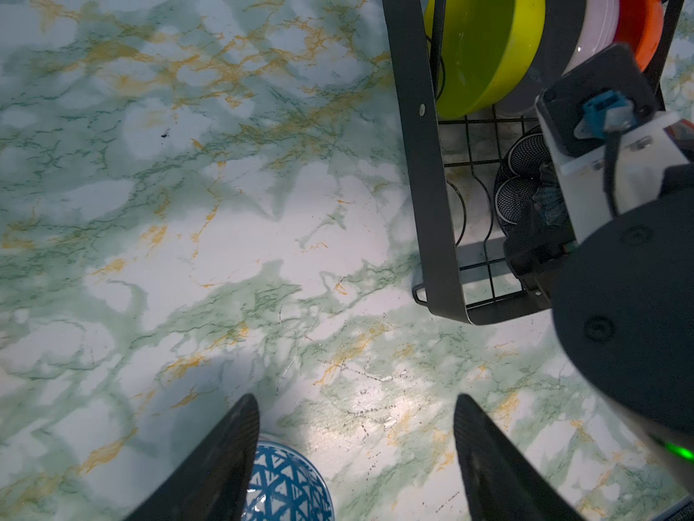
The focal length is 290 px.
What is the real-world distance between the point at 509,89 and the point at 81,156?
0.32m

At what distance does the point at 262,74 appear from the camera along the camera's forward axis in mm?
241

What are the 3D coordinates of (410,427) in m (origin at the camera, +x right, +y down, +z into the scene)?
(0.059, 0.143, 0.275)

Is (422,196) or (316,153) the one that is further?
(316,153)

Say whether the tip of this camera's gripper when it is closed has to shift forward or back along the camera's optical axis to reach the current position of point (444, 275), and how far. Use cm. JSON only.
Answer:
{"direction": "forward", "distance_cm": 12.2}

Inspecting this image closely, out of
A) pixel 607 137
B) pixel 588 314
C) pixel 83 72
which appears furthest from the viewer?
pixel 83 72

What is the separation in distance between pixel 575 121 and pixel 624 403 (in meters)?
0.11

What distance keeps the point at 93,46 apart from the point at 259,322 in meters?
0.23

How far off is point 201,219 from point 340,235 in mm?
113

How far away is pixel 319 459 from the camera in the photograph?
0.818 ft

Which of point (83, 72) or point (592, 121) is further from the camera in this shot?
point (83, 72)

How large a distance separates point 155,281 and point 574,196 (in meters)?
0.26

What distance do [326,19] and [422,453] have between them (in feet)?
1.26

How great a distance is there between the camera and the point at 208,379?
8.94 inches

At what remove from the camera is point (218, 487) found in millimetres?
77

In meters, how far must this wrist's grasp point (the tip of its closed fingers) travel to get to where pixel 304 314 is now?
0.16

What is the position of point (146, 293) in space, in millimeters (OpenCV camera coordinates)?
(-147, 22, 216)

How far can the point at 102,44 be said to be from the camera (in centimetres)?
20.8

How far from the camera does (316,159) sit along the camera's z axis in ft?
0.83

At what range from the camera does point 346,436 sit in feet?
0.84

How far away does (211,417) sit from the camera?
22.7cm

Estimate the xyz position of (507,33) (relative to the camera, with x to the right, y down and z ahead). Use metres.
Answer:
(0.107, -0.142, 0.186)

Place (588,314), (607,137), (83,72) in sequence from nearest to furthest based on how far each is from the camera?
(588,314) → (607,137) → (83,72)

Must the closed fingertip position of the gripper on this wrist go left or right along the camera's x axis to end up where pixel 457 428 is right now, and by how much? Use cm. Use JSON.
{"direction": "right", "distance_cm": 3.4}

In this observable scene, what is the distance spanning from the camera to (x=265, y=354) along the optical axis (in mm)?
239

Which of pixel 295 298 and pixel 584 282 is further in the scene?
pixel 295 298

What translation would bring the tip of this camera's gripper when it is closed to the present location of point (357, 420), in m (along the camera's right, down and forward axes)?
(0.008, 0.084, 0.162)
